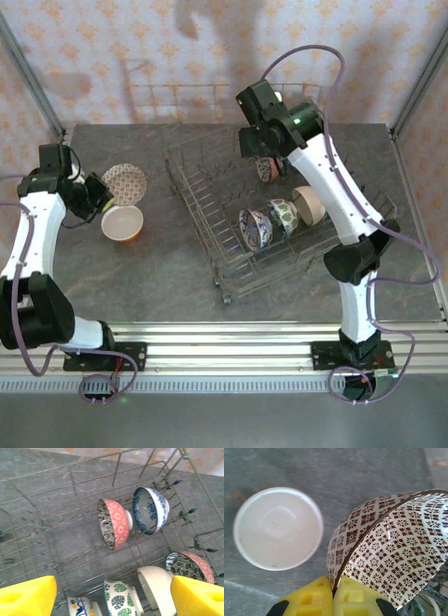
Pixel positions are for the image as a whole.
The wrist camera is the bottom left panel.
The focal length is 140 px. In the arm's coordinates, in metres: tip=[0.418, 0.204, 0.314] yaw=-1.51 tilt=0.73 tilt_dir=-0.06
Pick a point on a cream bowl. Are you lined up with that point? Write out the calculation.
Cream bowl: at (157, 588)
Spot straight below the gripper: (102, 571)
Gap right in the image ≈ 0.099 m
Gap up in the image ≈ -0.026 m
Image right, in the arm's axes = (cos(yaw), sin(yaw)) = (cos(-1.51), sin(-1.51)) = (0.061, -0.998)
Image up, in the arm's axes = (-sin(yaw), cos(yaw)) = (0.998, 0.061)
Move = gap right × image right + gap up × image up = 0.099 × (0.061, -0.998) + (-0.026) × (0.998, 0.061) = (-0.020, -0.100) m
Target = tip + move = (0.418, 0.204) + (-0.020, -0.100) = (0.398, 0.104) m
Distance to move = √((-0.020)² + (-0.100)²) = 0.102 m
Lined up (within 0.02 m)? 0.102 ≥ 0.02, so no
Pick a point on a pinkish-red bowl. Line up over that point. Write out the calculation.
Pinkish-red bowl: at (115, 523)
Spot straight below the gripper: (102, 571)
Gap right in the image ≈ 0.019 m
Gap up in the image ≈ 0.090 m
Image right, in the arm's axes = (cos(yaw), sin(yaw)) = (cos(-1.51), sin(-1.51)) = (0.061, -0.998)
Image up, in the arm's axes = (-sin(yaw), cos(yaw)) = (0.998, 0.061)
Move = gap right × image right + gap up × image up = 0.019 × (0.061, -0.998) + 0.090 × (0.998, 0.061) = (0.091, -0.013) m
Target = tip + move = (0.418, 0.204) + (0.091, -0.013) = (0.509, 0.191) m
Distance to move = √(0.091² + (-0.013)²) = 0.092 m
Lined up to begin with (within 0.02 m)? 0.092 ≥ 0.02, so no
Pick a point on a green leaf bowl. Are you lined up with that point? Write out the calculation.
Green leaf bowl: at (120, 596)
Spot straight below the gripper: (102, 571)
Gap right in the image ≈ 0.032 m
Gap up in the image ≈ -0.042 m
Image right, in the arm's axes = (cos(yaw), sin(yaw)) = (cos(-1.51), sin(-1.51)) = (0.061, -0.998)
Image up, in the arm's axes = (-sin(yaw), cos(yaw)) = (0.998, 0.061)
Move = gap right × image right + gap up × image up = 0.032 × (0.061, -0.998) + (-0.042) × (0.998, 0.061) = (-0.040, -0.034) m
Target = tip + move = (0.418, 0.204) + (-0.040, -0.034) = (0.378, 0.170) m
Distance to move = √((-0.040)² + (-0.034)²) = 0.052 m
Lined up (within 0.02 m)? 0.052 ≥ 0.02, so no
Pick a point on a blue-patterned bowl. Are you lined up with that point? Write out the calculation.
Blue-patterned bowl: at (80, 605)
Spot straight below the gripper: (102, 571)
Gap right in the image ≈ -0.043 m
Gap up in the image ≈ -0.059 m
Image right, in the arm's axes = (cos(yaw), sin(yaw)) = (cos(-1.51), sin(-1.51)) = (0.061, -0.998)
Image up, in the arm's axes = (-sin(yaw), cos(yaw)) = (0.998, 0.061)
Move = gap right × image right + gap up × image up = -0.043 × (0.061, -0.998) + (-0.059) × (0.998, 0.061) = (-0.062, 0.039) m
Target = tip + move = (0.418, 0.204) + (-0.062, 0.039) = (0.356, 0.243) m
Distance to move = √((-0.062)² + 0.039²) = 0.073 m
Lined up (within 0.02 m)? 0.073 ≥ 0.02, so no
